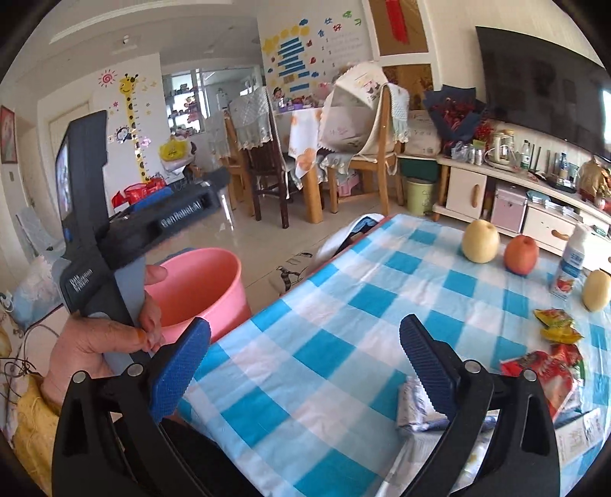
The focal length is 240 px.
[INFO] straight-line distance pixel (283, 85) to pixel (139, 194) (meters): 2.16
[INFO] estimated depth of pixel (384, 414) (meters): 0.19
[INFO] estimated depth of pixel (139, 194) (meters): 2.32
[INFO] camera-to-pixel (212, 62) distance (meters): 2.90
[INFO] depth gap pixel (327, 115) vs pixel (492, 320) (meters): 0.99
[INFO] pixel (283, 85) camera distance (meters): 2.14
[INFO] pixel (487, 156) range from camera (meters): 1.04
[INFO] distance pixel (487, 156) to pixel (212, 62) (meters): 4.37
